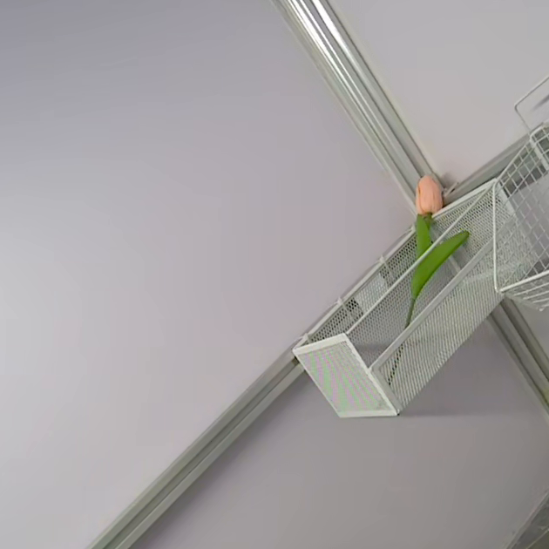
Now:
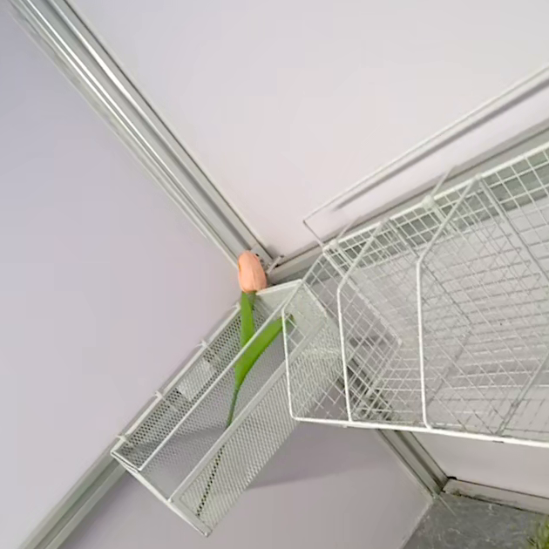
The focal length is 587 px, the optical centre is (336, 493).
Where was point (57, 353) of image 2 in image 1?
[251, 254]
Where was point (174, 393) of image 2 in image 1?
[351, 302]
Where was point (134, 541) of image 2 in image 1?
[303, 445]
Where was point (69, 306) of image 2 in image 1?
[265, 213]
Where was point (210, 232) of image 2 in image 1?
[391, 163]
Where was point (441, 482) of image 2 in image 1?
out of view
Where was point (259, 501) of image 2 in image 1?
[417, 426]
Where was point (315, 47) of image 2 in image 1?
out of view
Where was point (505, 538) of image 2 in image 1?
out of view
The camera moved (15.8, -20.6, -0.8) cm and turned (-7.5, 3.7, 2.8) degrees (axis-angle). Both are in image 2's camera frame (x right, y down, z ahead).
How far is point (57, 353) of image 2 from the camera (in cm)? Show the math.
Match in image 1: (251, 254)
Lens distortion: small, but non-square pixels can throw off triangulation
Estimated depth ≈ 67.5 cm
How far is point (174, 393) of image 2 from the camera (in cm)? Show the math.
Match in image 1: (351, 302)
Lens distortion: small, but non-square pixels can throw off triangulation
Estimated depth ≈ 71.9 cm
